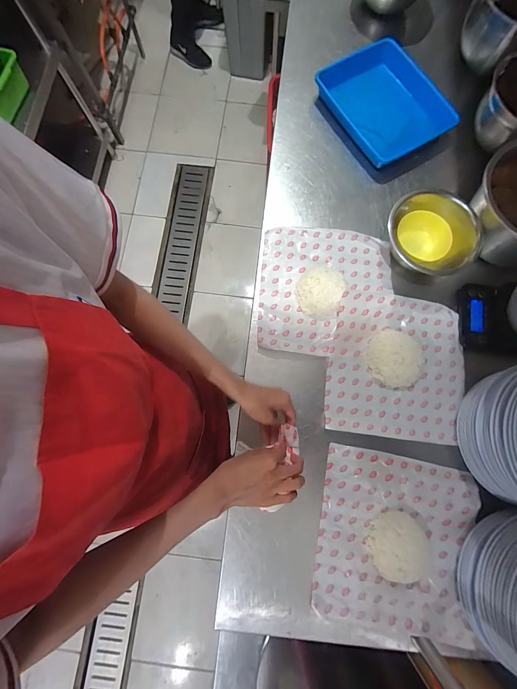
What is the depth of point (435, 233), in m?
0.475
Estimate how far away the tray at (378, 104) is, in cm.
60.9
